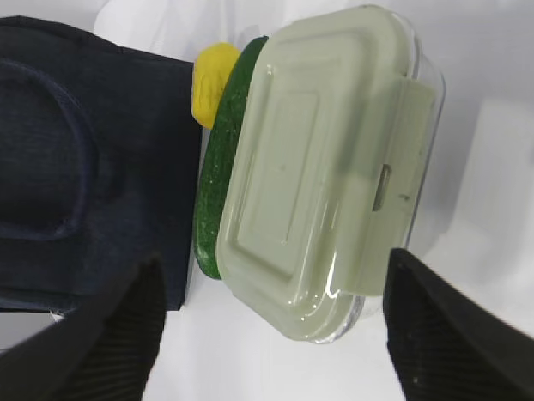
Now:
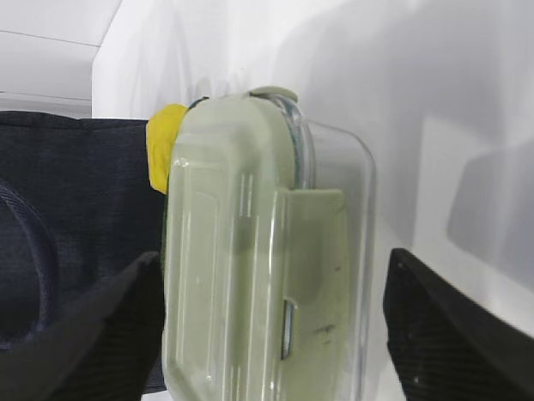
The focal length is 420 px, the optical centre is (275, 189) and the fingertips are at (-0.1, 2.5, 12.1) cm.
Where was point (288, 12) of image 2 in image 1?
out of view
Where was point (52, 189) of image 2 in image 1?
[94, 102]
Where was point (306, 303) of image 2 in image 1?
[397, 172]
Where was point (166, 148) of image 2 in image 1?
[215, 80]
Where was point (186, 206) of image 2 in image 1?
[271, 107]
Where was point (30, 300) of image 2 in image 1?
[55, 201]
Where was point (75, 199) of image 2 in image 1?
[113, 116]
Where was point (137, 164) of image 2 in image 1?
[173, 97]
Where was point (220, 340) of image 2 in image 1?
[311, 202]
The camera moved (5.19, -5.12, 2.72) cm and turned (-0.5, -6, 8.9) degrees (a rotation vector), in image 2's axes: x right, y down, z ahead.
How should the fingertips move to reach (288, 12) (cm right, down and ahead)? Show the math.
Same point in image 1: out of view, so can't triangulate
Depth by eye ≈ 22.9 cm
Right of the camera = (x − centre x) × depth / focal length = (288 − 275) × 22.9 / 420 = 0.7 cm
Down from the camera = (y − centre y) × depth / focal length = (12 − 189) × 22.9 / 420 = -9.7 cm
Offset = (right, down, depth) − fingertips = (0.7, -9.7, 22.9) − (-0.1, 2.5, 12.1) = (0.8, -12.2, 10.8) cm
Would closing now pinch that exact spot? no
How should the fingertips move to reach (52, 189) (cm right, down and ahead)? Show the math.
Same point in image 1: (94, 102)
Lens distortion: small
With the camera's turn undone = (94, 102) rotated by (0.5, 6, -8.9) degrees = (133, 126)
Disparity in x = 133 − 52 = 81 px
Pixels from centre = 133 − 275 = -142 px
Depth = (focal length × move right − pixels from centre × move ahead) / disparity = (420 × 5.19 − (-142) × 2.72) / 81 = (2179.8 − (-386.24)) / 81 = 2566.04 / 81 = 31.7 cm
Right of the camera = (x − centre x) × depth / focal length = (52 − 275) × 31.7 / 420 = -16.8 cm
Down from the camera = (y − centre y) × depth / focal length = (189 − 189) × 31.7 / 420 = 0.0 cm
Offset = (right, down, depth) − fingertips = (-16.8, 0.0, 31.7) − (-0.1, 2.5, 12.1) = (-16.7, -2.5, 19.6) cm
Would closing now pinch that exact spot? no
